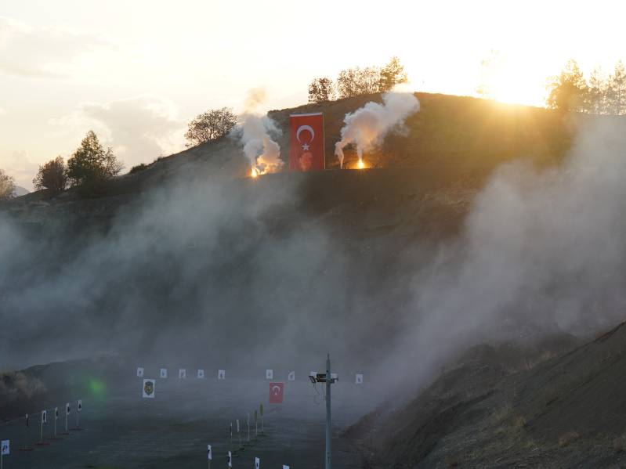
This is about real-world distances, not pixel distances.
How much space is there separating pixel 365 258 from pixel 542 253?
1871cm

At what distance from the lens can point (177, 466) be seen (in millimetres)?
32719

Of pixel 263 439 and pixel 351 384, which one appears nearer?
pixel 263 439

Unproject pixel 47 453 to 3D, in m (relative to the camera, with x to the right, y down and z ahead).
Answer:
(-13.05, 10.79, 36.05)

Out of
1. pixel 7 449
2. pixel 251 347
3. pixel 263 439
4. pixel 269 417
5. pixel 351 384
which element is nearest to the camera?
pixel 7 449

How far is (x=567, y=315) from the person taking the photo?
5578 cm

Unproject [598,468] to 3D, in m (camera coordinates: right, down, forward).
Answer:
(6.76, 5.54, 16.89)

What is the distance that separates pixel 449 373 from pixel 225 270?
1691 inches

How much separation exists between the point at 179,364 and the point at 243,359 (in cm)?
615

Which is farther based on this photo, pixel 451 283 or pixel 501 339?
pixel 451 283

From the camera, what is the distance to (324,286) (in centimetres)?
7356

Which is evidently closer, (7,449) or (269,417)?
(7,449)

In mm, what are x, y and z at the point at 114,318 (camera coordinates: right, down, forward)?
(-21320, 9032, 78687)

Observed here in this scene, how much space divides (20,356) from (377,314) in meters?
36.9

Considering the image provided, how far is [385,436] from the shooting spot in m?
38.0

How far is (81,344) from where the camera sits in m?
75.5

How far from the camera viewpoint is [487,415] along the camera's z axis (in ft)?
95.2

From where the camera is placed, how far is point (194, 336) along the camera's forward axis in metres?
72.9

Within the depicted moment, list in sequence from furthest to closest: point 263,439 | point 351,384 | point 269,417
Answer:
point 351,384
point 269,417
point 263,439

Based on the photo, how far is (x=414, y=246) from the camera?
73.2 metres

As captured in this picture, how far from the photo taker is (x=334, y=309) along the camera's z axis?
7066 centimetres

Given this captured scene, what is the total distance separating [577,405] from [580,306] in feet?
118

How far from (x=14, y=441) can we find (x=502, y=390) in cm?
2599
